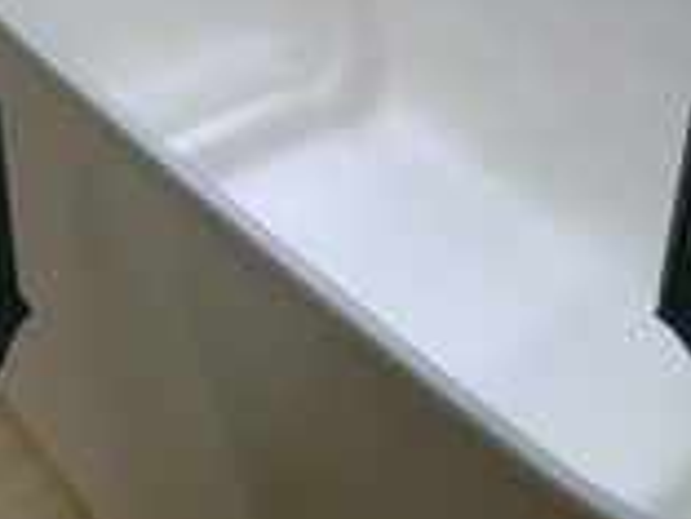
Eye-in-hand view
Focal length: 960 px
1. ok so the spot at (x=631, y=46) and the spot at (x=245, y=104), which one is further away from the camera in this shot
the spot at (x=245, y=104)
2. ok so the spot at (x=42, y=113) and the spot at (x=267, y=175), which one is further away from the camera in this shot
the spot at (x=267, y=175)
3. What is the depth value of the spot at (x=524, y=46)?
0.292 meters
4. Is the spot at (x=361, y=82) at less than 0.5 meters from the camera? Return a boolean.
true
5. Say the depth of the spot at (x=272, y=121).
0.313 meters
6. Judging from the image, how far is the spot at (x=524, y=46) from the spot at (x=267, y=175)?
0.088 meters
